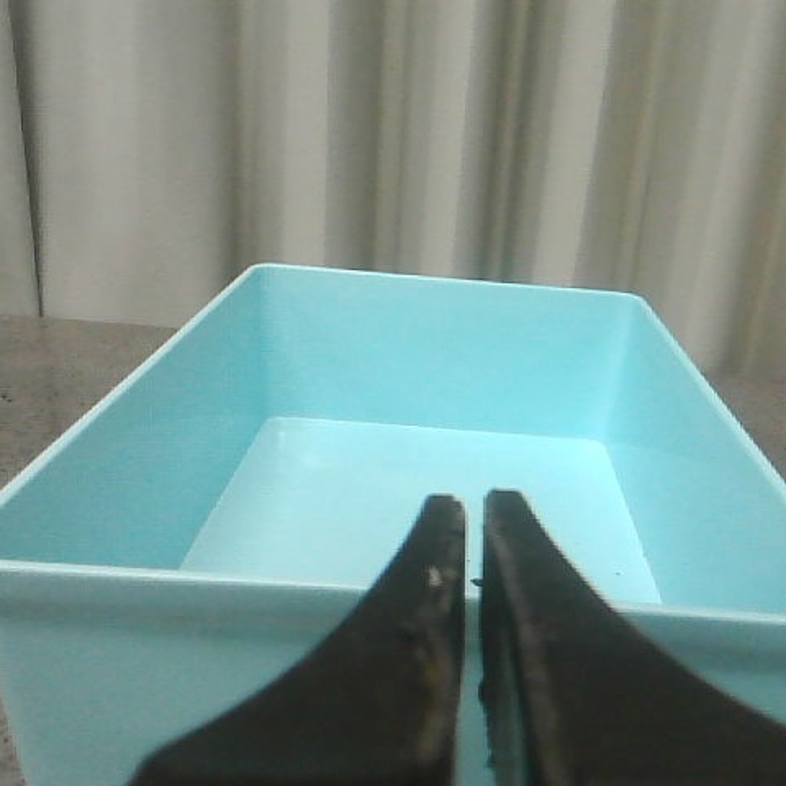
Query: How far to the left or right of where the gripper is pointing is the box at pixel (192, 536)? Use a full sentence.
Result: With respect to the gripper tips, the lateral displacement of the box is 12.8 cm to the left.
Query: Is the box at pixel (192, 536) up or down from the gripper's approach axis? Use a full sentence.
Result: In the gripper's frame, the vertical direction toward the box at pixel (192, 536) is down.
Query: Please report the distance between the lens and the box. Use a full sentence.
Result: The box is at a depth of 38.3 cm.
